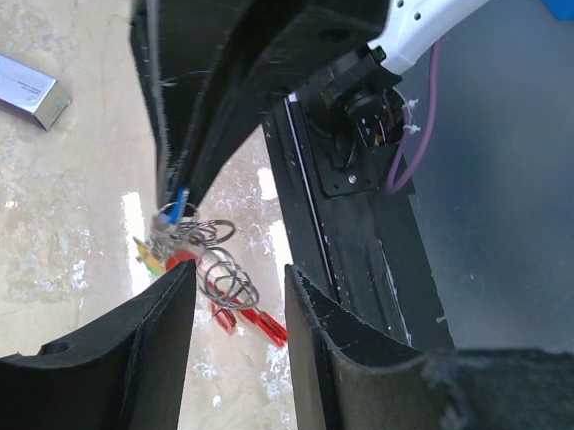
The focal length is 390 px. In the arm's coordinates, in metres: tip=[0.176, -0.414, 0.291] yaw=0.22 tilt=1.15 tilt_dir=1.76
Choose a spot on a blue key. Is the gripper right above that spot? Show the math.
Blue key: at (176, 206)
Spot straight below the gripper: (230, 309)
Offset right in the image ≈ -0.026 m
Offset up in the image ≈ 0.028 m
Image right, in the arm's axes = (cos(yaw), sin(yaw)) = (cos(0.22), sin(0.22)) = (0.976, 0.218)
Image up, in the arm's axes = (-sin(yaw), cos(yaw)) = (-0.218, 0.976)
Move = offset right · image right + offset up · image up = -0.026 · (0.976, 0.218) + 0.028 · (-0.218, 0.976) = (-0.031, 0.022) m
Target = tip + move = (0.176, -0.414) + (-0.031, 0.022) = (0.145, -0.392) m
Distance to move = √((-0.031)² + 0.022²) = 0.038 m
Lined up (within 0.02 m)? 0.038 ≥ 0.02, so no
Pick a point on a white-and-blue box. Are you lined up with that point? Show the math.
White-and-blue box: at (4, 77)
Spot straight below the gripper: (230, 309)
Offset right in the image ≈ -0.247 m
Offset up in the image ≈ 0.237 m
Image right, in the arm's axes = (cos(yaw), sin(yaw)) = (cos(0.22), sin(0.22)) = (0.976, 0.218)
Image up, in the arm's axes = (-sin(yaw), cos(yaw)) = (-0.218, 0.976)
Move = offset right · image right + offset up · image up = -0.247 · (0.976, 0.218) + 0.237 · (-0.218, 0.976) = (-0.293, 0.177) m
Target = tip + move = (0.176, -0.414) + (-0.293, 0.177) = (-0.117, -0.237) m
Distance to move = √((-0.293)² + 0.177²) = 0.342 m
Lined up (within 0.02 m)? 0.342 ≥ 0.02, so no
